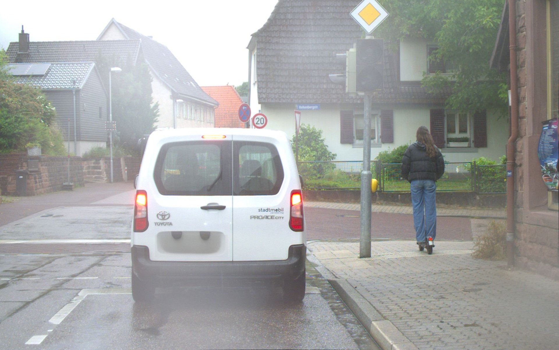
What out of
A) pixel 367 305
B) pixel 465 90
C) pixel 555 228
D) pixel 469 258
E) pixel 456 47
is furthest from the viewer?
pixel 465 90

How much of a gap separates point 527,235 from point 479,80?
2435 centimetres

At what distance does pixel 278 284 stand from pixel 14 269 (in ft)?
16.4

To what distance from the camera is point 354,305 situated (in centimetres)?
981

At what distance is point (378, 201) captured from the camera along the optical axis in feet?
93.5

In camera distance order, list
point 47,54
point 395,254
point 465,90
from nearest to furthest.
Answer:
point 395,254 → point 465,90 → point 47,54

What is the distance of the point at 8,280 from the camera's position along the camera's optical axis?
12.4m

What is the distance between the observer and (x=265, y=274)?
9.66 meters

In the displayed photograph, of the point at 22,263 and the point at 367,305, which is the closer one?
the point at 367,305

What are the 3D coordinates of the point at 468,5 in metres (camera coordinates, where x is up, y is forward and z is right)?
(5.10, 30.98, 5.92)

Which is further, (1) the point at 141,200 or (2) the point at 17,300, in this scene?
(2) the point at 17,300

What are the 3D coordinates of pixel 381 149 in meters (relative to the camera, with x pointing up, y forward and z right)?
(0.86, 38.51, 4.02)

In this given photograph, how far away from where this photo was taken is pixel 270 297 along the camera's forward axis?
9.72 m

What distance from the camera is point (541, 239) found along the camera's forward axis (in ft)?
36.2

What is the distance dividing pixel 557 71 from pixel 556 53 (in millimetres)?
194

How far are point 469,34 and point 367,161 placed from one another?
8.54 m

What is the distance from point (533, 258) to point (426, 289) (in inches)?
63.5

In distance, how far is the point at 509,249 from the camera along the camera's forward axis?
13.2 m

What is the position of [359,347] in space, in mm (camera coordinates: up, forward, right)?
(-1436, 8189, 674)

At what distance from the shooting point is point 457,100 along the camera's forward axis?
36.8 metres

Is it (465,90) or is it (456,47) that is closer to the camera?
(456,47)

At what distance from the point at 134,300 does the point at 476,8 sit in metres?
23.1

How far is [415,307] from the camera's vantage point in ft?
30.9
